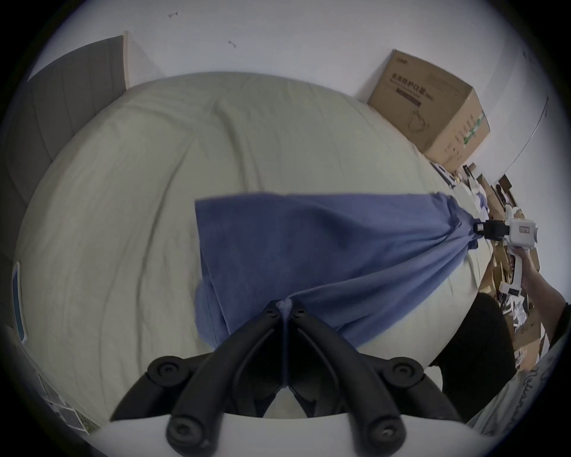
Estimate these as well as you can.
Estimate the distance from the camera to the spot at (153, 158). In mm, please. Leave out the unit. 182
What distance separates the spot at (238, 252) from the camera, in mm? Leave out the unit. 147
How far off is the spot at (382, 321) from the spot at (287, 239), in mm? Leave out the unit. 137
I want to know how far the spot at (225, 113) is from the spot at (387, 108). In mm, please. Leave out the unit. 1023
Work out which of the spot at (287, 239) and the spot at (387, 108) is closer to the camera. spot at (287, 239)
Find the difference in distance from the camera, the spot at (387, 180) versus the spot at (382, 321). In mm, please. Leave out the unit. 147
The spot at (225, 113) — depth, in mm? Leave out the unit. 284
